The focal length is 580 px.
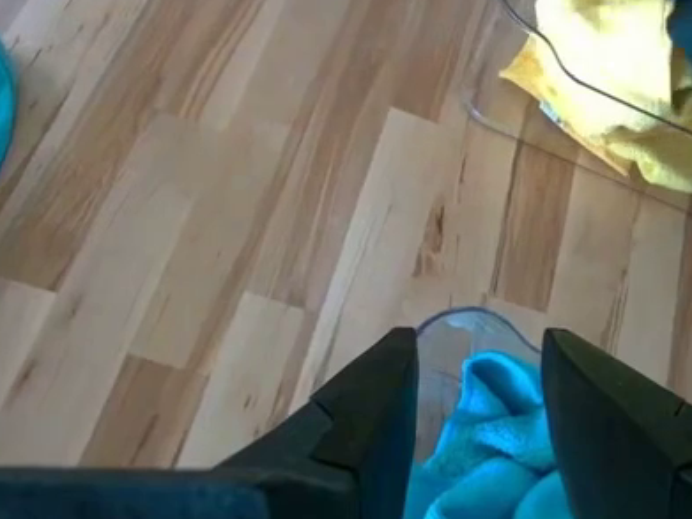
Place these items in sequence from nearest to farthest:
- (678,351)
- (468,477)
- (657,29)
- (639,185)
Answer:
(468,477) < (657,29) < (678,351) < (639,185)

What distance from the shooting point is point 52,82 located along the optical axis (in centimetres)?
35.5

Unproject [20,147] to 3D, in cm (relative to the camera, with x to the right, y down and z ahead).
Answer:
(-17.6, -6.1, 34.2)

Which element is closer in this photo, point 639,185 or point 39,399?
point 39,399

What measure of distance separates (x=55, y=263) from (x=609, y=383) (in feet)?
1.027

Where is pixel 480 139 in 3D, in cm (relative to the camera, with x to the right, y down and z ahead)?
(9.0, -8.0, 37.2)

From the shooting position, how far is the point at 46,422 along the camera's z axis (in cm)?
30.4

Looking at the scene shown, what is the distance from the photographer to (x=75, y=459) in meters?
0.301

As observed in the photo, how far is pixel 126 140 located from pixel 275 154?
0.271 ft

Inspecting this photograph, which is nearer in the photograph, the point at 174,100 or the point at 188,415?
the point at 188,415

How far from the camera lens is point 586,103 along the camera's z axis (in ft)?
1.134

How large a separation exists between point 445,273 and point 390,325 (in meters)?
0.047

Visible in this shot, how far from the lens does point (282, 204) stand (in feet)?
1.140

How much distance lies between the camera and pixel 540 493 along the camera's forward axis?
23.3 cm

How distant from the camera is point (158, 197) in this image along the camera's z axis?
1.121ft

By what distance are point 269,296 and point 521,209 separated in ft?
0.546

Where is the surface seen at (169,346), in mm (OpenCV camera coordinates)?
(-91, 46, 319)

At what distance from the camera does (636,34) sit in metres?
0.311

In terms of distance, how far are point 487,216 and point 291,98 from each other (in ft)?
0.473

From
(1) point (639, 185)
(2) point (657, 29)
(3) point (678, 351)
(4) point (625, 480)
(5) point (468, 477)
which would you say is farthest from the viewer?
(1) point (639, 185)

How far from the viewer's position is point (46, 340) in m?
0.315

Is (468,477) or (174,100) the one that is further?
(174,100)

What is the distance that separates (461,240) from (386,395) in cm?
28.4
